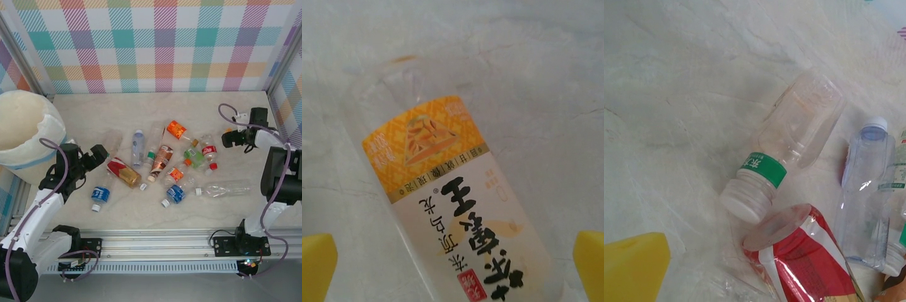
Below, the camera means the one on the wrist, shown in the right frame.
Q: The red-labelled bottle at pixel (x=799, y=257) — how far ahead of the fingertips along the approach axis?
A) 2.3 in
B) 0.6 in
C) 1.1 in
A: A
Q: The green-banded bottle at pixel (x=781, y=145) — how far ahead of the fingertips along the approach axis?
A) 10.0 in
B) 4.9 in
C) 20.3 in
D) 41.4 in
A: B
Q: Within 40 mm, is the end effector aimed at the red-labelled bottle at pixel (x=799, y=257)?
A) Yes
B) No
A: B
